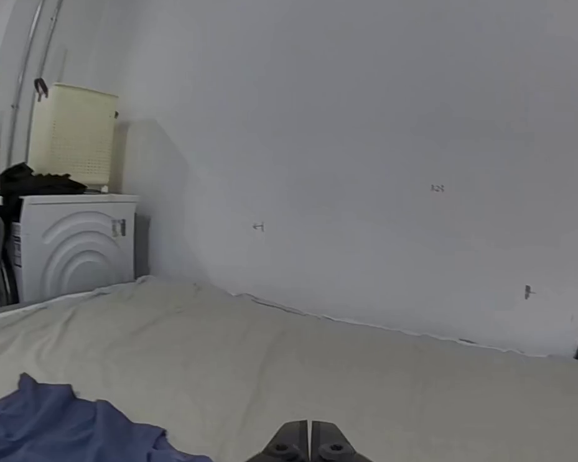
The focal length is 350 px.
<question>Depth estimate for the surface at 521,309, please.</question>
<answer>Estimated at 36.9 in.</answer>
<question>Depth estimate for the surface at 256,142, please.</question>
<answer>Estimated at 54.2 in.</answer>
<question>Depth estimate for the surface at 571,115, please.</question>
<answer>Estimated at 33.5 in.</answer>
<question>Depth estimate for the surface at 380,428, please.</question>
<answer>Estimated at 19.9 in.</answer>
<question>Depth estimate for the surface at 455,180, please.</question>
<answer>Estimated at 40.9 in.</answer>
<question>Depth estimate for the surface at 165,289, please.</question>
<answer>Estimated at 48.7 in.</answer>
